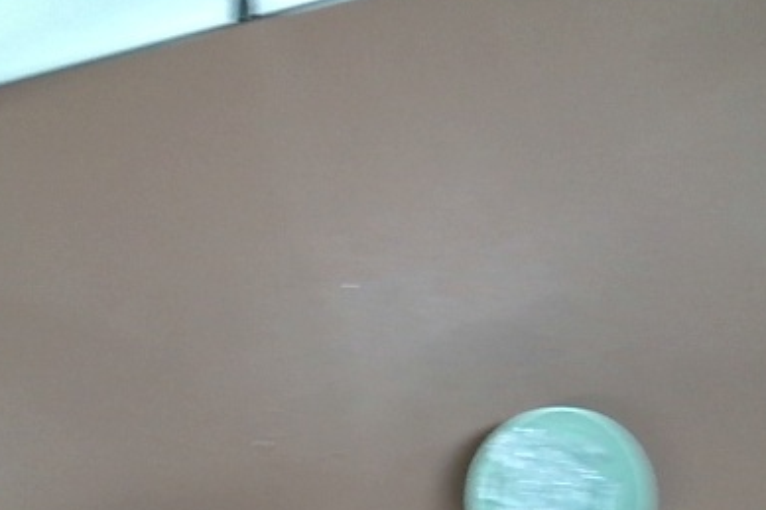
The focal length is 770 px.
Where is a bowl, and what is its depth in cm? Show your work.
Position in the image: (564, 499)
Edge pixels: (463, 499), (658, 499)
Size in the image = 658 − 463 = 195 px
Real size ≈ 14.6 cm
Distance from the camera = focal length × real size / size in the image = 770 × 14.6 / 195 = 57.7 cm
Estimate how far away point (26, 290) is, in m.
0.58
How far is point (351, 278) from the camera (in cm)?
60.6
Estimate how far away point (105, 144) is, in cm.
59.6
